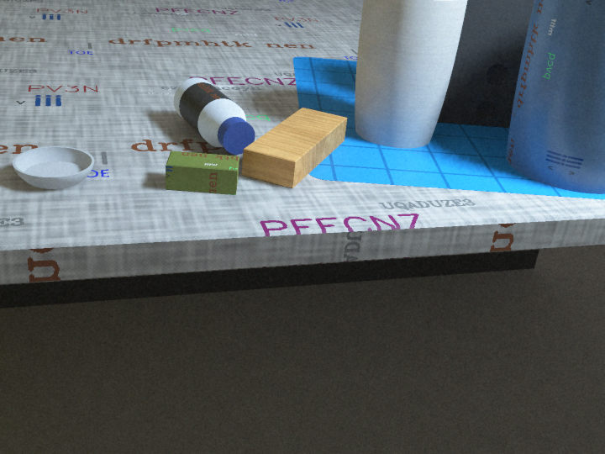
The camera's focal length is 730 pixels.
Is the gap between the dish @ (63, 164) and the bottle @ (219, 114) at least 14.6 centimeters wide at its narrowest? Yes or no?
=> no
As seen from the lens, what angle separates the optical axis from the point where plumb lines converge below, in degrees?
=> 62
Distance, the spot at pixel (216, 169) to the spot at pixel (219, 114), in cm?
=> 8.5
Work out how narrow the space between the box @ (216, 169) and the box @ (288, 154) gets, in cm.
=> 1.0
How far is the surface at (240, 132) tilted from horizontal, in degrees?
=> 90
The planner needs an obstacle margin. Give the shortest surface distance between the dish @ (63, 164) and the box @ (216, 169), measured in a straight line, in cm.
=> 5.7
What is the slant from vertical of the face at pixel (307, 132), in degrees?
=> 90
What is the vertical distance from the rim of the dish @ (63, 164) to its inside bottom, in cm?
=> 1.0
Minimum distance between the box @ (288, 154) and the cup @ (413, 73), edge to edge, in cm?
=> 2.0
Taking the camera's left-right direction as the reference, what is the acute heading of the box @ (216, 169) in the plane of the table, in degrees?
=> 1
